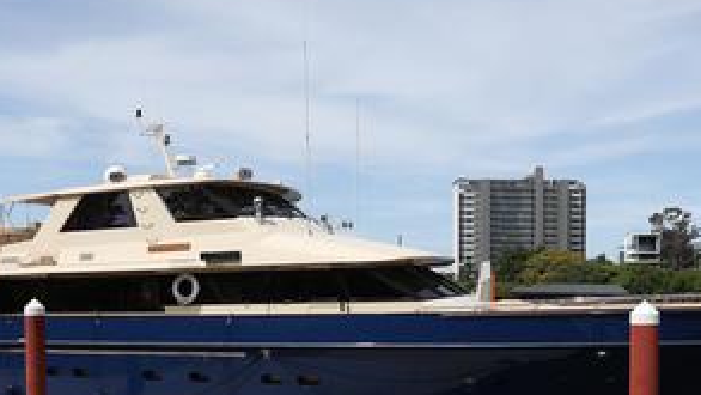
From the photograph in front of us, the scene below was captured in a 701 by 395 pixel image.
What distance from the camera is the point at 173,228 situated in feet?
47.0

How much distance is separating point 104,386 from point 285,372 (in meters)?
3.41

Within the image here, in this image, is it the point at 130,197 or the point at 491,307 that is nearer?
the point at 491,307

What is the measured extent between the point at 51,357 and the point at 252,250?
4065 mm

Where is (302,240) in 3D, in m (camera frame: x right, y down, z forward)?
(-0.68, 0.62, 13.64)

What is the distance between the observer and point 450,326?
11695 millimetres

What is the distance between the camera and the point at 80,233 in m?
15.3

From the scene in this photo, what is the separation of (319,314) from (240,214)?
8.84 ft

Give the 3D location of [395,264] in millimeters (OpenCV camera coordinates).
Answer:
(608, 912, 12939)

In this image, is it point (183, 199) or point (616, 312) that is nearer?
point (616, 312)

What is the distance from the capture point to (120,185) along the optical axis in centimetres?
1479

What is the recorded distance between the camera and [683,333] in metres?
10.9

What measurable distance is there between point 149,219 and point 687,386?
7977mm

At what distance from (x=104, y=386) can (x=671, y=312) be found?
8.44 m

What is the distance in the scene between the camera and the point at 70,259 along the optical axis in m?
15.0

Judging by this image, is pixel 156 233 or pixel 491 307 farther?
pixel 156 233

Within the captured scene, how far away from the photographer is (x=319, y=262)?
1286 cm

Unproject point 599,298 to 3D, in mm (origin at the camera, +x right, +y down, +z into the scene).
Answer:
(3193, 1301, 12379)

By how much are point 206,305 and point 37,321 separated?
2.45 meters

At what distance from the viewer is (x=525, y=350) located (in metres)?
11.4

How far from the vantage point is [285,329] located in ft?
41.5
